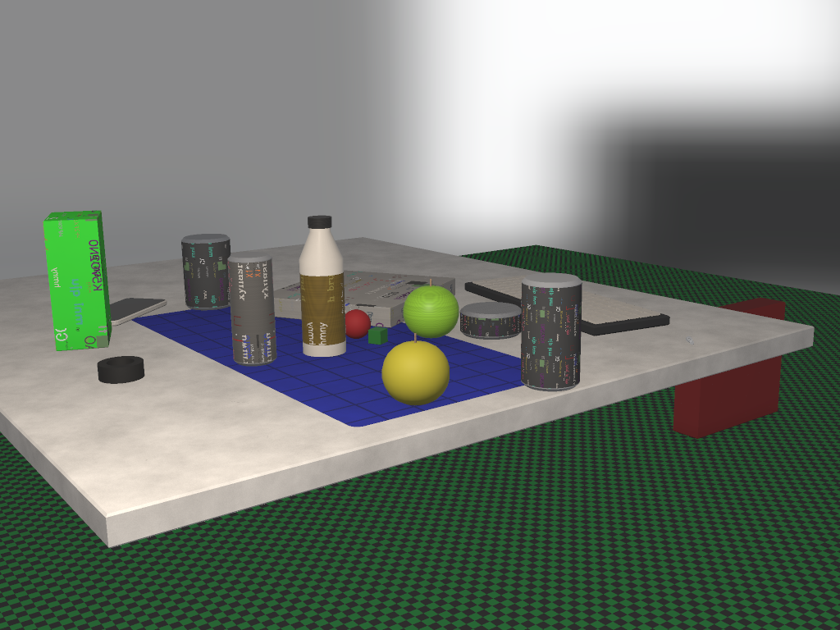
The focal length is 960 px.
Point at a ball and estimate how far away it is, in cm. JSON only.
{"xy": [357, 324], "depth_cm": 127.6}
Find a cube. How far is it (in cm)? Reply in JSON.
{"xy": [377, 335], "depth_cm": 126.4}
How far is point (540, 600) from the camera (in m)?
2.255
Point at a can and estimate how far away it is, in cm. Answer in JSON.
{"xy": [206, 271], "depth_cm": 146.9}
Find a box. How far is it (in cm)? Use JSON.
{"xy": [78, 280], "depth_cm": 124.6}
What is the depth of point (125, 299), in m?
1.540
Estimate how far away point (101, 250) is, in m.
1.272
